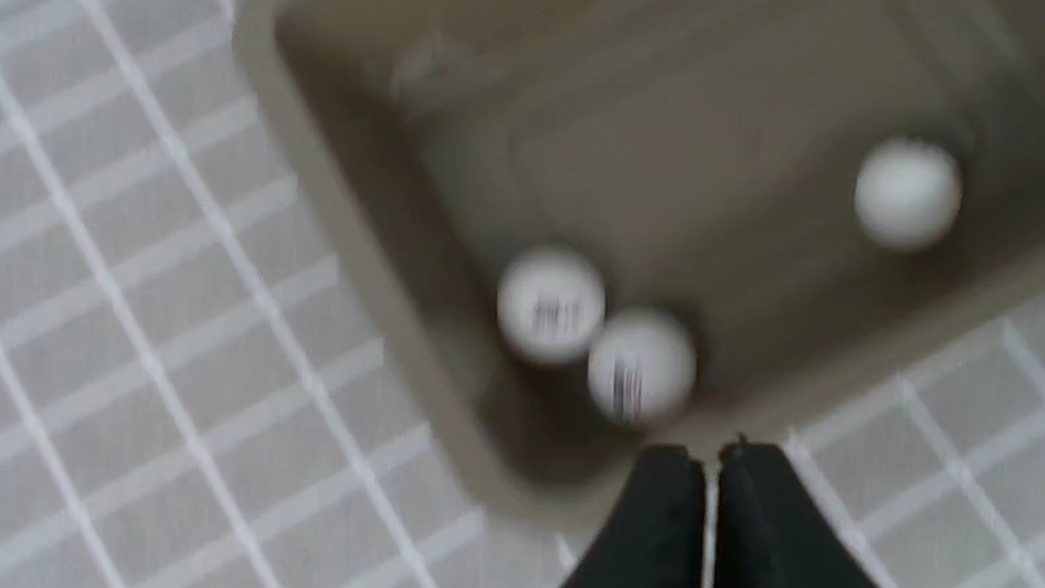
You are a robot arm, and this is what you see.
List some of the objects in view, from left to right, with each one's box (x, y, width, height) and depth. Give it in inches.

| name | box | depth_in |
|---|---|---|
| white ball | [497, 248, 109, 118] | 17.5 |
| white ball | [587, 309, 110, 117] | 17.1 |
| white ball | [855, 138, 108, 115] | 18.1 |

